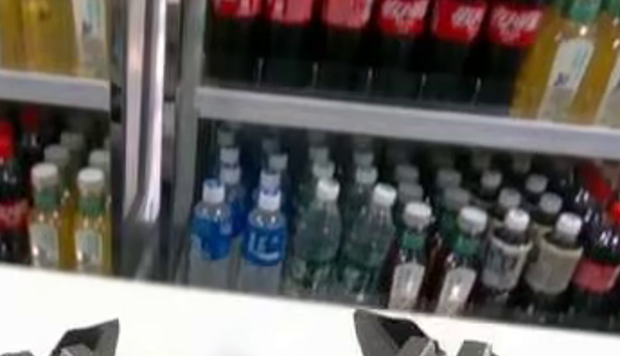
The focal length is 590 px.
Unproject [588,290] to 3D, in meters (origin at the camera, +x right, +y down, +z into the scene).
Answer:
(0.401, 0.165, 0.917)

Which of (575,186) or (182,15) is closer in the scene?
(182,15)

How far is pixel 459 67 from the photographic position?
32.16 inches

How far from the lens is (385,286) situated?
3.052ft

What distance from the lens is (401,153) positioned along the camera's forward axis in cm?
106.1

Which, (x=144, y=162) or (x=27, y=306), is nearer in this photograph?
(x=27, y=306)

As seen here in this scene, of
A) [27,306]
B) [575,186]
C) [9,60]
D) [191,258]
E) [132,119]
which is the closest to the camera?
[27,306]

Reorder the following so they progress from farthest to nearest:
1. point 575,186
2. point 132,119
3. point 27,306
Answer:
point 575,186 > point 132,119 > point 27,306

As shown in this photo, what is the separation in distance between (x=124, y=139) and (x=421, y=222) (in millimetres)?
442

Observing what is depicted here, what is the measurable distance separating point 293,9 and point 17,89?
0.387 metres

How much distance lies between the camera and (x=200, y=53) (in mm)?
746

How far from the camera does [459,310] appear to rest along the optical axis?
92.4cm

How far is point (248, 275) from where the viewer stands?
2.967 ft

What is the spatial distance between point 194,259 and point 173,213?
10.4 cm

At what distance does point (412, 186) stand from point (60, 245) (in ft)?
1.842

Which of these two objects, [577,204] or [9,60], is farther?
[577,204]

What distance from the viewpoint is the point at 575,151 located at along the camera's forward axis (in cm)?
83.8

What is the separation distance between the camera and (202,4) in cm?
72.6

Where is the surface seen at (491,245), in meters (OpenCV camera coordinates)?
(0.259, 0.099, 0.898)

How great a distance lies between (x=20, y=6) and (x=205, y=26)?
0.833 feet

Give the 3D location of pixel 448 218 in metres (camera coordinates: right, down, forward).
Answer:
(0.204, 0.062, 0.927)

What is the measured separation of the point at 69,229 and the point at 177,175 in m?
0.217

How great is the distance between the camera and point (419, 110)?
81.5 centimetres
